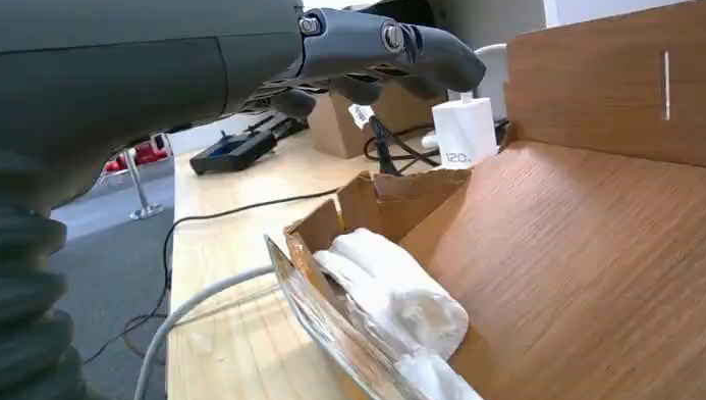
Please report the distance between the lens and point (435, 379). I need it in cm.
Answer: 14.1 centimeters.
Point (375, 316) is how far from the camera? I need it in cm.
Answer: 17.1 centimeters.
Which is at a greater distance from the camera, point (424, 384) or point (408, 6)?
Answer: Point (408, 6).
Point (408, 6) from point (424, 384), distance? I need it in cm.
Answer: 74.6 centimeters.
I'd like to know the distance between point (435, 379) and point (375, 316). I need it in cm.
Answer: 3.7 centimeters.
